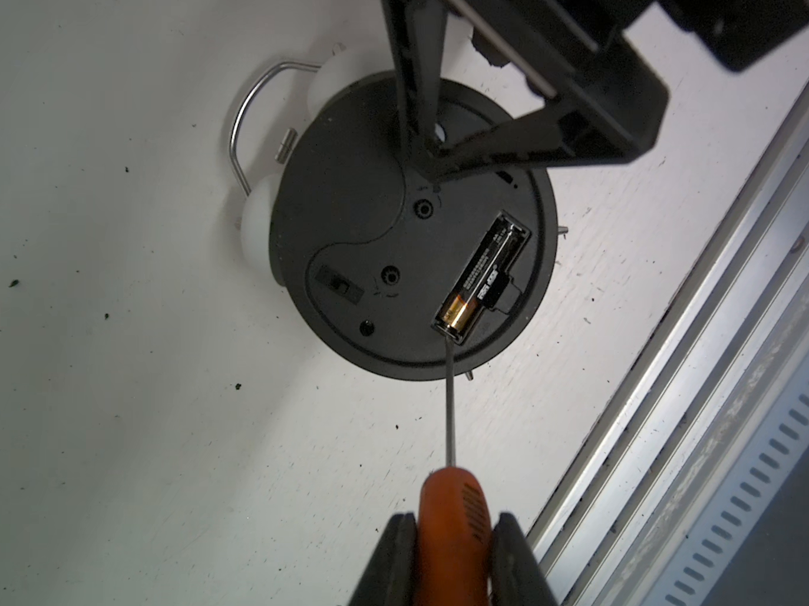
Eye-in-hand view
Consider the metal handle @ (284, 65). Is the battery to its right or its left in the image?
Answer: right
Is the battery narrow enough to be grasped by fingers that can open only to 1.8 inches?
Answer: Yes.
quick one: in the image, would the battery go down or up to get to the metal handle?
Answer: up
